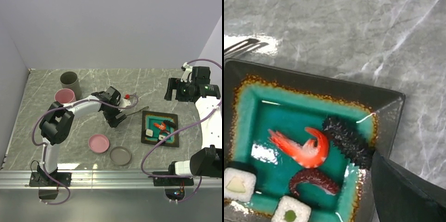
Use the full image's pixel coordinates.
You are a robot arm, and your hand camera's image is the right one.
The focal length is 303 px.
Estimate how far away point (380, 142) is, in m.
0.34
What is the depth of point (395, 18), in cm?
33.5
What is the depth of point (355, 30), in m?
0.34
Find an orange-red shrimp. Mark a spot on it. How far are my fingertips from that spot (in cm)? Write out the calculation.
Where the fingertips would meet: pixel (283, 160), depth ≈ 14.9 cm
Orange-red shrimp: pixel (305, 145), depth ≈ 35.8 cm
Forward = object depth - fingertip depth = 35.8 - 14.9 = 20.9 cm
Right of the fingertips ≈ 1.8 cm
Down from the fingertips ≈ 0.8 cm
Total distance = √(forward² + right² + down²) = √(20.9² + 1.8² + 0.8²) = 21.0 cm
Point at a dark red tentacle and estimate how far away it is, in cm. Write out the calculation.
Location: (313, 182)
Opposite edges: (289, 183), (333, 180)
Size in pixels = √((333 - 289)² + (183 - 180)²) = 44 px
Real size ≈ 5.4 cm
Depth = focal length × real size / size in pixels = 303 × 5.4 / 44 = 37.2 cm
